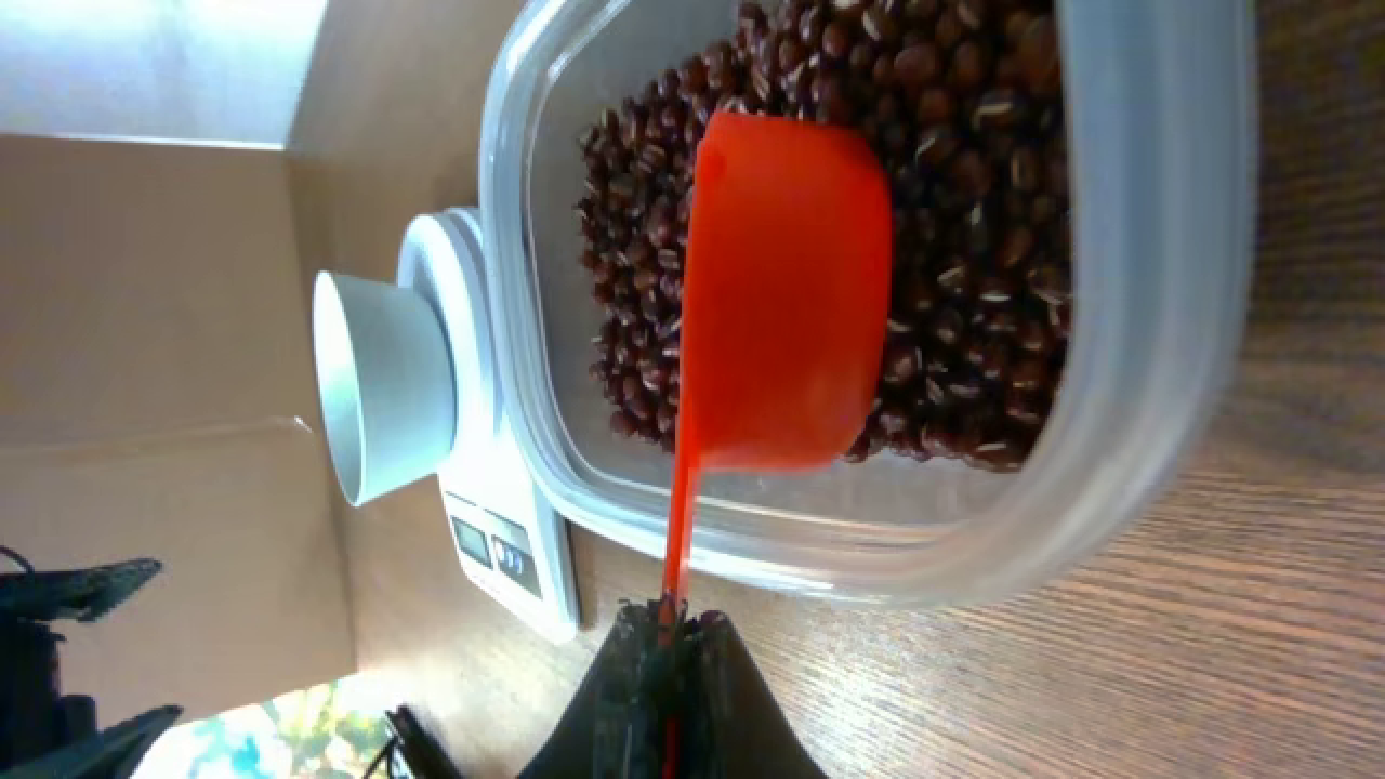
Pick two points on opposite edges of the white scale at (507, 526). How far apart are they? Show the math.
True size: about 22.4 cm
Edge pixels: (424, 214), (535, 628)
Size in pixels = sqrt((535 - 424)^2 + (628 - 214)^2) = 429 px
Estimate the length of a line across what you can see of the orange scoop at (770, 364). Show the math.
True size: about 3.0 cm
Edge pixels: (680, 358), (877, 372)
Size in pixels = sqrt((877 - 680)^2 + (372 - 358)^2) = 197 px
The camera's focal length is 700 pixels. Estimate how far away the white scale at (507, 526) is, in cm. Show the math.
Depth = focal length * true size / size in pixels = 700 * 22.4 / 429 = 36.6 cm
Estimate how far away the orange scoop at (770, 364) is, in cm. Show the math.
Depth = focal length * true size / size in pixels = 700 * 3.0 / 197 = 10.7 cm
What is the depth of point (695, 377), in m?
0.101
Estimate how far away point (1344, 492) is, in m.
0.110
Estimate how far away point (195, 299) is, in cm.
100.3
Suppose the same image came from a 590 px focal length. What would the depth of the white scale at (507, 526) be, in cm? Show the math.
Depth = focal length * true size / size in pixels = 590 * 22.4 / 429 = 30.8 cm
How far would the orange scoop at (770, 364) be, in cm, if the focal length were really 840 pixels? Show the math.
Depth = focal length * true size / size in pixels = 840 * 3.0 / 197 = 12.8 cm
